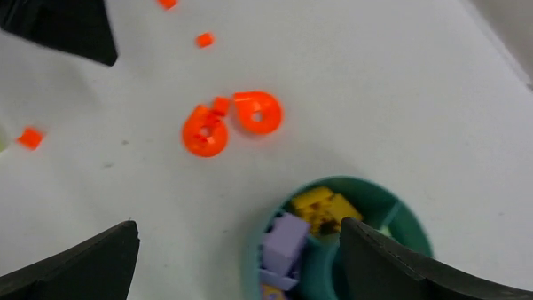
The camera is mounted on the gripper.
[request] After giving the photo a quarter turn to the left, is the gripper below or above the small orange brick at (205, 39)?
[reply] above
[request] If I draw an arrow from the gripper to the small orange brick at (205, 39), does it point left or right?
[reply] left
